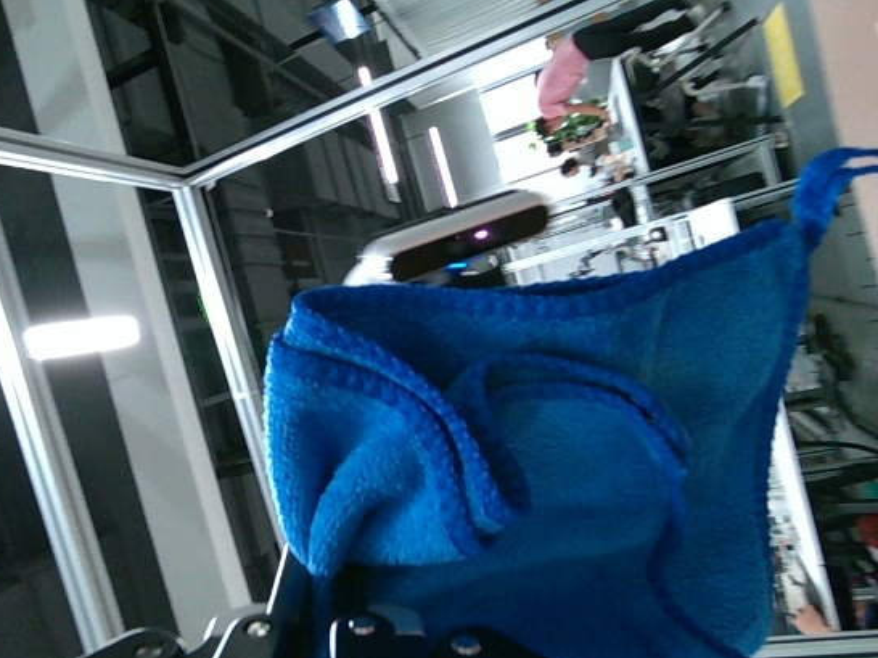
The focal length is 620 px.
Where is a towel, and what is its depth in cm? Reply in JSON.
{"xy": [557, 509], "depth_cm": 14.5}
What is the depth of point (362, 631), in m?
0.114
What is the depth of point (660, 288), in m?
0.136
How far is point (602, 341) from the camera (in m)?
0.138
